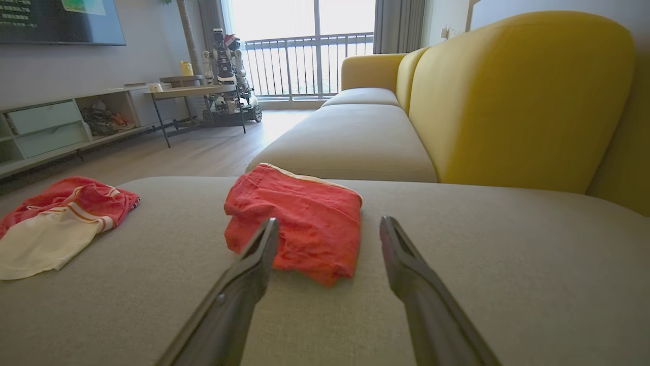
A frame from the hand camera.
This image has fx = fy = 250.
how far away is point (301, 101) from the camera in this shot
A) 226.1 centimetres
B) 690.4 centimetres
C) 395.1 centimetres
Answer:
C)
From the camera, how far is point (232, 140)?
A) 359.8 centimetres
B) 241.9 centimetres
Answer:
B)
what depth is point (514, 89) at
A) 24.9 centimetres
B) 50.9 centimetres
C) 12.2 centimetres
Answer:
B)
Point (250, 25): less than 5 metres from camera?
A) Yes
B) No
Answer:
A)
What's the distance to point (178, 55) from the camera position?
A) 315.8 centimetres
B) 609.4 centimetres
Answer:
A)
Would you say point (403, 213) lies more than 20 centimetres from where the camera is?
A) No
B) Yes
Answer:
B)
